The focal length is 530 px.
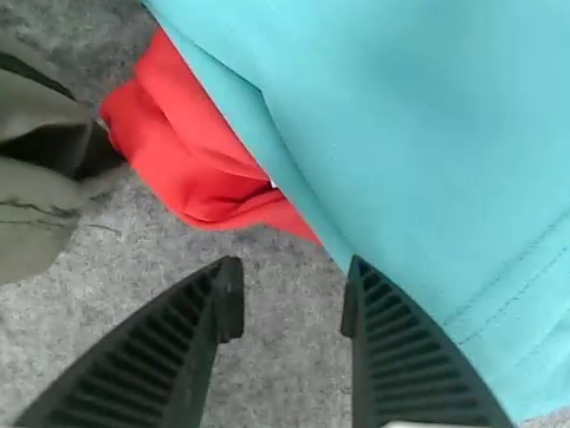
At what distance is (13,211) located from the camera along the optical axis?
12.9cm

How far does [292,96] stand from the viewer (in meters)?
0.15

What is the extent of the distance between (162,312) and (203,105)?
0.07 meters

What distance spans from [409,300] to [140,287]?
0.13 meters

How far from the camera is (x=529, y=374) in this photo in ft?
0.52

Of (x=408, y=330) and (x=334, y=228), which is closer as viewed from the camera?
(x=408, y=330)

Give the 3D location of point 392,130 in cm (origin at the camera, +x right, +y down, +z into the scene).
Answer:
(3.0, -2.4, 15.1)

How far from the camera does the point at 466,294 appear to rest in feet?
0.51

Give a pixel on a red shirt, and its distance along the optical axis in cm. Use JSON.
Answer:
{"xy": [193, 156], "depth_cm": 16.8}

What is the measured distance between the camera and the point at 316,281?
22.5 cm

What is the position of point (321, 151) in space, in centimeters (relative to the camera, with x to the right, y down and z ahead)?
(1.0, -1.8, 15.3)

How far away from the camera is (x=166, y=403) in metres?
0.09

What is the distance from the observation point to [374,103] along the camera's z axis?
15.0 centimetres

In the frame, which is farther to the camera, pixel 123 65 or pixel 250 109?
pixel 123 65

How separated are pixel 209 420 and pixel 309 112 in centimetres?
14.6

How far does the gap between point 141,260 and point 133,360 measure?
124mm

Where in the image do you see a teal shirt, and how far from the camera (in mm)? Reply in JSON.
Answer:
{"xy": [464, 80], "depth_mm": 149}

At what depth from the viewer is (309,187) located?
0.16 m

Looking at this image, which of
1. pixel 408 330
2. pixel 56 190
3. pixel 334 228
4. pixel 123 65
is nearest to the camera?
pixel 408 330
